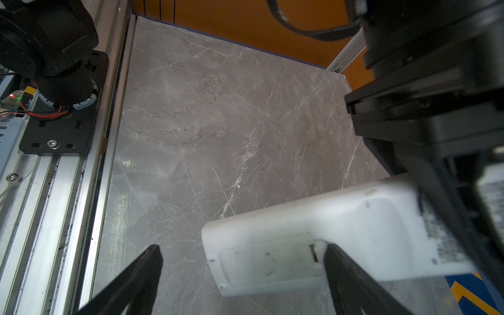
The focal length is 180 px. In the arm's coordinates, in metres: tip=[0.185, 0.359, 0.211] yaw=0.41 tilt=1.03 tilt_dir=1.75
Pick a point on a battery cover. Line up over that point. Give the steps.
Battery cover: at (269, 262)
Where the gripper would land: (234, 254)
Gap right in the picture ≈ 0.018 m
Gap up in the picture ≈ -0.004 m
Picture right, in the arm's axes = (cos(yaw), sin(yaw)) = (cos(0.41), sin(0.41)) = (0.917, 0.399)
Picture up, in the arm's axes = (-sin(yaw), cos(yaw)) = (-0.399, 0.917)
Move = gap right × picture right + gap up × picture up = 0.018 × (0.917, 0.399) + (-0.004) × (-0.399, 0.917) = (0.018, 0.004) m
Goal = tip + move = (0.185, 0.359) + (0.018, 0.004) = (0.203, 0.363) m
Length of the move = √(0.018² + 0.004²) = 0.018 m
Lined up to begin with (within 0.02 m)? 0.018 < 0.02, so yes
